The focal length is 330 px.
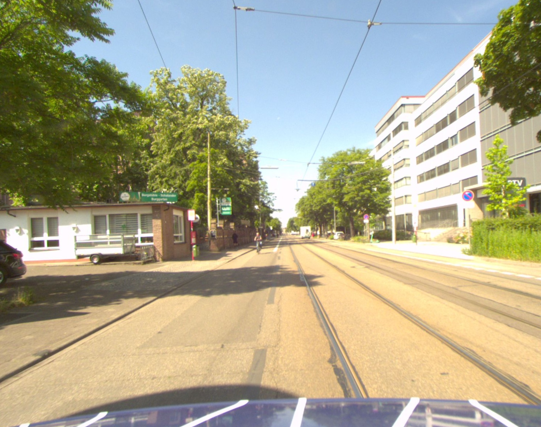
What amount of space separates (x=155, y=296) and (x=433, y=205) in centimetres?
4666

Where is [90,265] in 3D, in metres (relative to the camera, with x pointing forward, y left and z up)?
(18.68, 9.48, -2.81)

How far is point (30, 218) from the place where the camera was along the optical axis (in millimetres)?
20428

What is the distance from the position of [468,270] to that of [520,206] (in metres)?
18.5

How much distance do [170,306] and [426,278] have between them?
301 inches

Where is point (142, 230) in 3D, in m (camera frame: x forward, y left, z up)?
(20.28, 7.34, -1.07)

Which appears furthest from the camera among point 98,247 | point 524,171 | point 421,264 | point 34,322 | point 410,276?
point 524,171

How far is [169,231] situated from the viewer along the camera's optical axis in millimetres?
21006

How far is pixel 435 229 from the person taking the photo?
37621mm

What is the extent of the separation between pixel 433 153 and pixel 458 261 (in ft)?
121

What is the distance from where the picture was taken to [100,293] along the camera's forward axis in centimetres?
1036

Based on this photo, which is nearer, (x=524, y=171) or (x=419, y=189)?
(x=524, y=171)

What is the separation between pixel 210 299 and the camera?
8770 millimetres

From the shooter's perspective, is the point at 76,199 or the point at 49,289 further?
the point at 76,199

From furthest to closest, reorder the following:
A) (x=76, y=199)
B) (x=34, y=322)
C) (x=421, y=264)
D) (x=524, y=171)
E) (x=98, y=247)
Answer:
(x=524, y=171)
(x=98, y=247)
(x=421, y=264)
(x=76, y=199)
(x=34, y=322)

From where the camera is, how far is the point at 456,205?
40346 mm

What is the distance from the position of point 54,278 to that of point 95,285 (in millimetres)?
3611

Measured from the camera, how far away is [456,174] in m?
40.4

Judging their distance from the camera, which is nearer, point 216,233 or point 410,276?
point 410,276

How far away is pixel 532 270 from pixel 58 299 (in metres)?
15.3

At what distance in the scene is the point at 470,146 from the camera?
122 feet

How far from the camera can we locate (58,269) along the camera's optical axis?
17583 mm

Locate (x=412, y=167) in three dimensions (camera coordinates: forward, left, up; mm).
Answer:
(53877, -23950, 7648)
